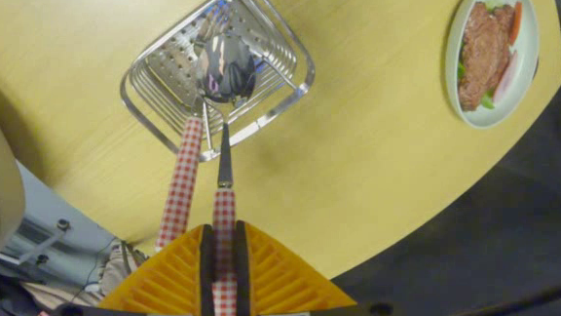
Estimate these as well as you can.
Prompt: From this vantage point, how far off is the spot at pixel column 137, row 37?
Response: 0.234 m.

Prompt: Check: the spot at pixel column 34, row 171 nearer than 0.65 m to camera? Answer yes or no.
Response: Yes.

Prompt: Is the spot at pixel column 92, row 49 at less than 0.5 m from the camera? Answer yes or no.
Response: Yes.

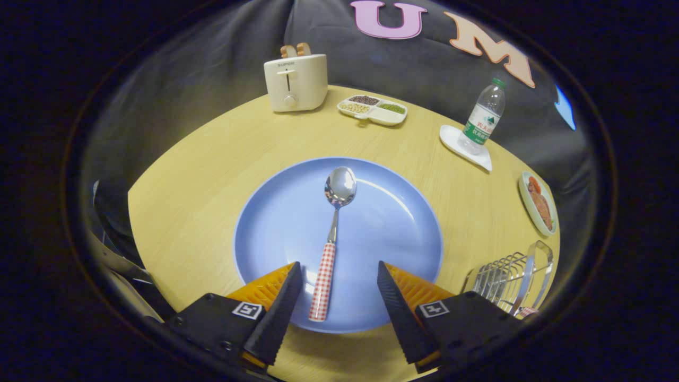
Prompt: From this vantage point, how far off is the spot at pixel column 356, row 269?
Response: 0.162 m.

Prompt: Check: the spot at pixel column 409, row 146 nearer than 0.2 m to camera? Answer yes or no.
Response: No.

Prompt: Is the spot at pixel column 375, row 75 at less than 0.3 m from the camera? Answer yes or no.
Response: No.

